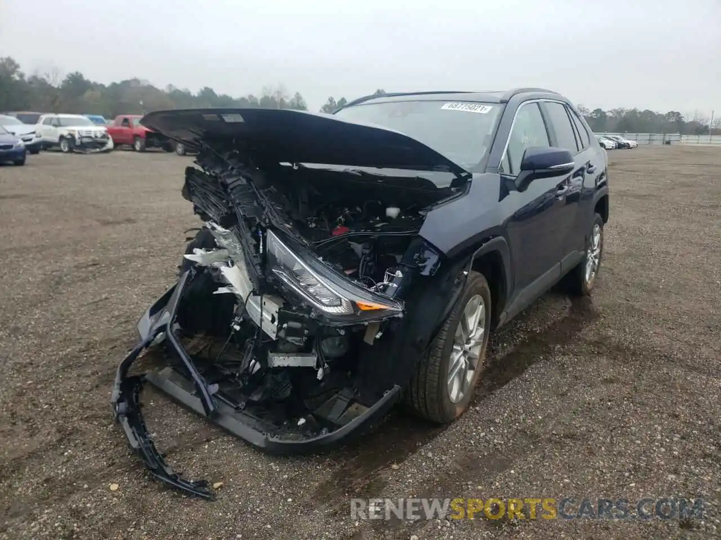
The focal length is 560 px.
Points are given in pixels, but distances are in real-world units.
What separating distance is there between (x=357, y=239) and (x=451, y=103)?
5.55 feet

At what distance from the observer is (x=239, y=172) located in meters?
3.26

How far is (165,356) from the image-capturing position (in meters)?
3.78

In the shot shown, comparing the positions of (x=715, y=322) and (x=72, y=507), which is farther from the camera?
(x=715, y=322)

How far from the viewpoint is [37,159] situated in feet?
71.8

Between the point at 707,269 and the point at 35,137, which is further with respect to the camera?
the point at 35,137

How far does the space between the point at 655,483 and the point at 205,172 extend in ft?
9.95

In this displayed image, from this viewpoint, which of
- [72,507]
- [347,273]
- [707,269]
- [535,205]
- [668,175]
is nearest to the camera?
[72,507]

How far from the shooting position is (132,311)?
189 inches

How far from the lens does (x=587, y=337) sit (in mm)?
4508

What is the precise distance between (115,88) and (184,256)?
57.7 meters

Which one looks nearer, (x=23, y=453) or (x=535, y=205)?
(x=23, y=453)

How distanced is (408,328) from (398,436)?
719 millimetres

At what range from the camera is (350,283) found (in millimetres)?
2547

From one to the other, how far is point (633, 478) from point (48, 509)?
106 inches

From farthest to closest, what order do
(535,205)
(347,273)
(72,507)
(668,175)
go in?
(668,175) → (535,205) → (347,273) → (72,507)

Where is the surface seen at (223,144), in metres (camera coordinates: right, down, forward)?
(-0.84, -0.78, 3.45)

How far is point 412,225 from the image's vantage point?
2867 millimetres

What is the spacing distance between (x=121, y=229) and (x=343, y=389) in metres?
6.72

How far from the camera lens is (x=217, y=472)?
2730 mm

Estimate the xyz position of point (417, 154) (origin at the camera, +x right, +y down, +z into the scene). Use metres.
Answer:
(0.31, -0.62, 3.04)

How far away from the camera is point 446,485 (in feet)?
8.78

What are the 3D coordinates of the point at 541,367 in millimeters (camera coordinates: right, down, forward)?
(1279, 688, 3967)
